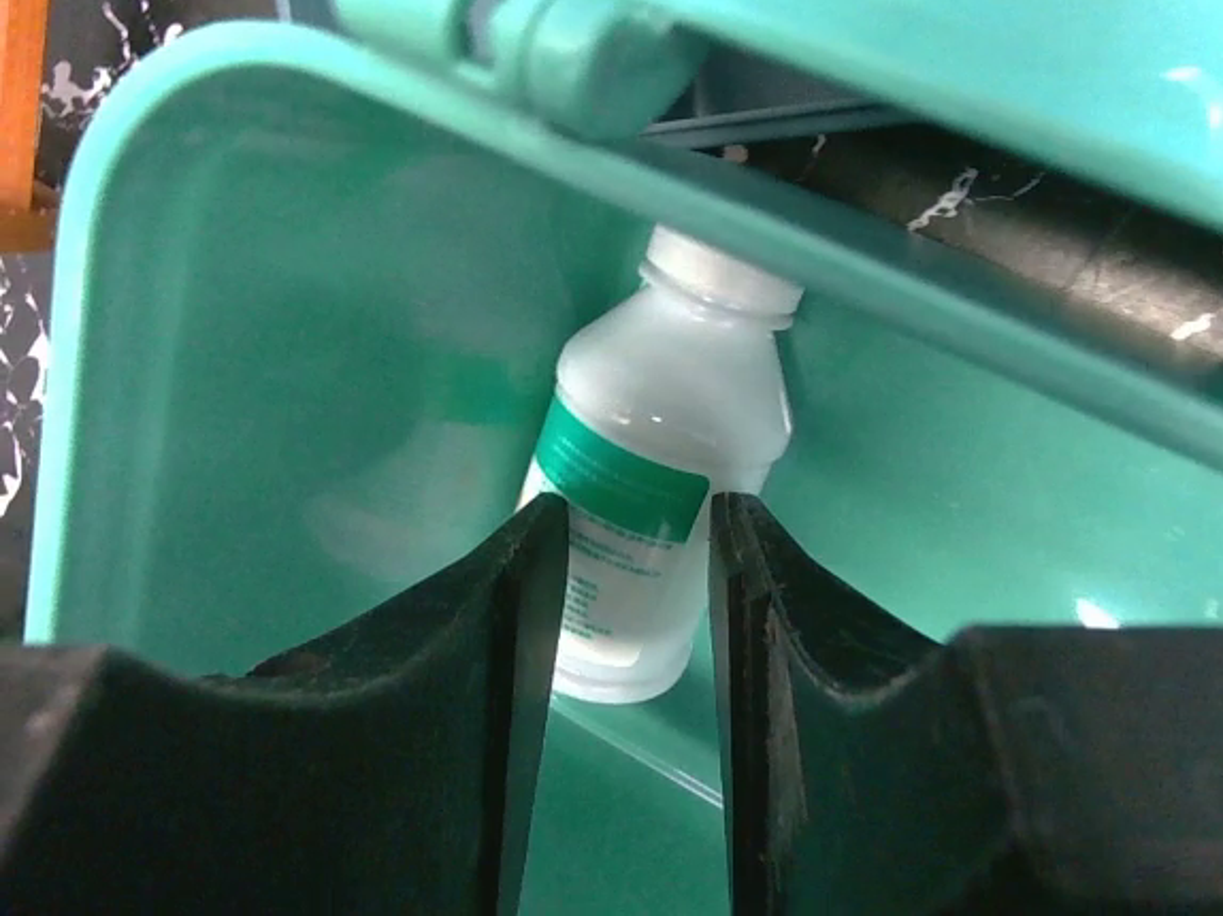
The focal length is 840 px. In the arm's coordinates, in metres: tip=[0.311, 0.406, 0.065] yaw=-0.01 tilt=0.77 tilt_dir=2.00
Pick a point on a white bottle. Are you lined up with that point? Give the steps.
White bottle: pixel (670, 414)
Spot straight below the gripper: (637, 507)
Error right in the picture ≈ 0.006 m
Error up in the picture ≈ 0.017 m
Picture right, in the arm's axes = (cos(yaw), sin(yaw)) = (cos(-0.01), sin(-0.01)) = (1.000, -0.010)
Picture up, in the arm's axes = (-sin(yaw), cos(yaw)) = (0.010, 1.000)
Move = error right × picture right + error up × picture up = 0.006 × (1.000, -0.010) + 0.017 × (0.010, 1.000) = (0.006, 0.017) m
New position = tip + move = (0.311, 0.406) + (0.006, 0.017) = (0.317, 0.423) m
Distance to move = √(0.006² + 0.017²) = 0.018 m
Lined up (within 0.02 m)? 0.018 < 0.02, so yes
